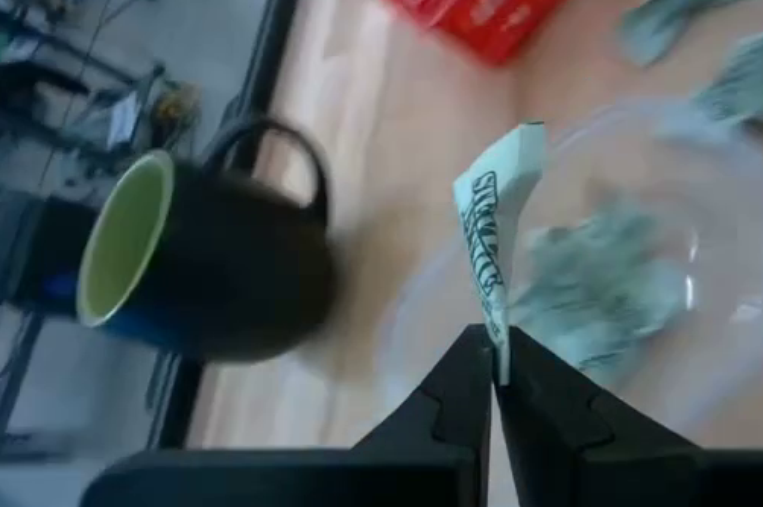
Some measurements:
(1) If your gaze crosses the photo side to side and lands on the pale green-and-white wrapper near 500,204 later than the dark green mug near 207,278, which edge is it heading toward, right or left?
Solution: right
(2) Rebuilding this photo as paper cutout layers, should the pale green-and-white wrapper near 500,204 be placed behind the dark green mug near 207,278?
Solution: no
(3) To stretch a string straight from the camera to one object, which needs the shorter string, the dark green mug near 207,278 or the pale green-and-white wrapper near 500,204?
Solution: the pale green-and-white wrapper
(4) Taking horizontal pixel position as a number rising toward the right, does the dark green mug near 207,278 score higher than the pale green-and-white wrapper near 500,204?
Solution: no
